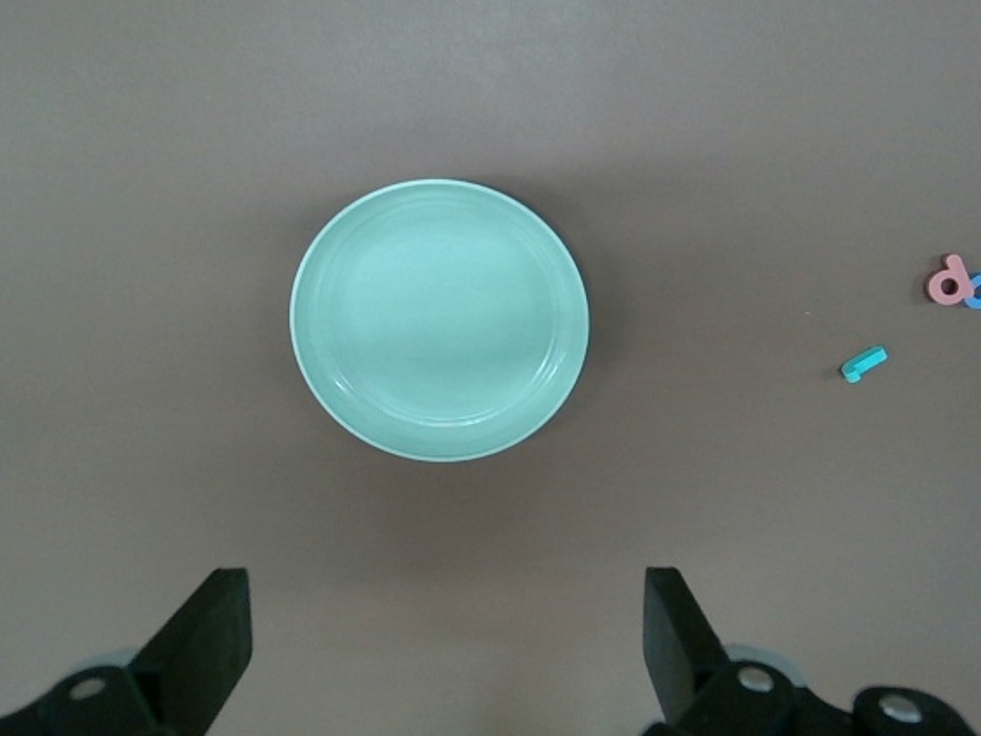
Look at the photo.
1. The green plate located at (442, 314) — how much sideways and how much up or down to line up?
Left by 0.024 m, up by 0.047 m
